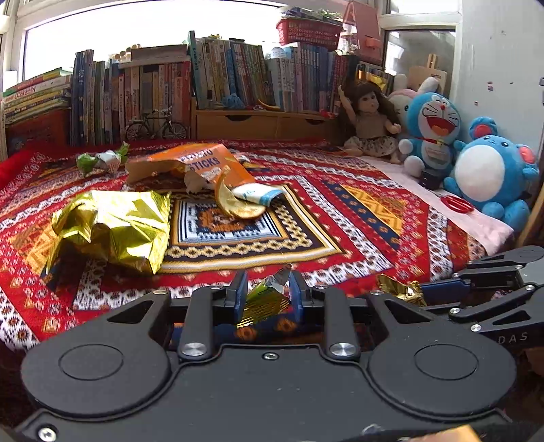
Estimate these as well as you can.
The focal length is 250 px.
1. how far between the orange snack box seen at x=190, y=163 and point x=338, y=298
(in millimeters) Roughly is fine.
285
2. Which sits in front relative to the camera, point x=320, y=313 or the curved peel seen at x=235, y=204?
point x=320, y=313
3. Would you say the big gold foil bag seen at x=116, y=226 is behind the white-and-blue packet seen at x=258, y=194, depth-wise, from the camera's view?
no
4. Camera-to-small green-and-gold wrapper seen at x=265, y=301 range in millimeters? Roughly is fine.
130
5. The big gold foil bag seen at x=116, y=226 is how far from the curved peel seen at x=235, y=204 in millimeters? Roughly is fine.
164
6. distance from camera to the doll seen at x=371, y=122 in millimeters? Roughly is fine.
670
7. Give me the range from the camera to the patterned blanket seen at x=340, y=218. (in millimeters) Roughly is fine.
330
